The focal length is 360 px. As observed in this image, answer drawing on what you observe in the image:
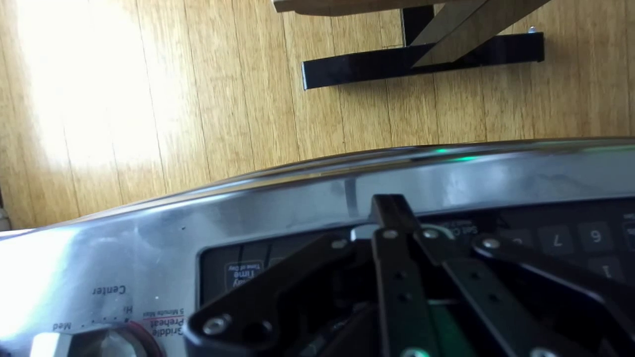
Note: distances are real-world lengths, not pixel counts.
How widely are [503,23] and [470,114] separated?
482 millimetres

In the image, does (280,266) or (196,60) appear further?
(196,60)

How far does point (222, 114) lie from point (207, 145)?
10.1cm

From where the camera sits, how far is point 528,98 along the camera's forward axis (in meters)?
1.03

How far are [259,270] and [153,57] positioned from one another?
43.04 inches

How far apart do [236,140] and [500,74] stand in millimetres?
783

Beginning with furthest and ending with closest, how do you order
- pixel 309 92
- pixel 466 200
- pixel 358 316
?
pixel 309 92, pixel 466 200, pixel 358 316

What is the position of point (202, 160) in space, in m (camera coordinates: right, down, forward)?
(-0.356, -0.058, 1.100)

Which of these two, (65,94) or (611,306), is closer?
(611,306)

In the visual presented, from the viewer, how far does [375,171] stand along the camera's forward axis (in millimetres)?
191

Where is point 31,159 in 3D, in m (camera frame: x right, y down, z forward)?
(-0.893, -0.063, 1.127)

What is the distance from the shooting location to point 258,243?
18.9 centimetres

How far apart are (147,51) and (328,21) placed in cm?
54.3

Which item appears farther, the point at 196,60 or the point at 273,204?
the point at 196,60

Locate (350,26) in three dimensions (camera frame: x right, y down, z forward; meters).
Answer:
(0.087, -0.439, 1.040)

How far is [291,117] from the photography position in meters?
1.07

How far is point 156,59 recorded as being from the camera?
1084 mm

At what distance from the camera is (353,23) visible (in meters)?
1.04

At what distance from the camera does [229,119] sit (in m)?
1.08

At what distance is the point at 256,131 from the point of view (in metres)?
1.08

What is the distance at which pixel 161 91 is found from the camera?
1090 millimetres

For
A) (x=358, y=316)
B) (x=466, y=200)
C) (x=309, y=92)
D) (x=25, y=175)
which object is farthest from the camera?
(x=25, y=175)

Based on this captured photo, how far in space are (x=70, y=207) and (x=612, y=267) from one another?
1.33m
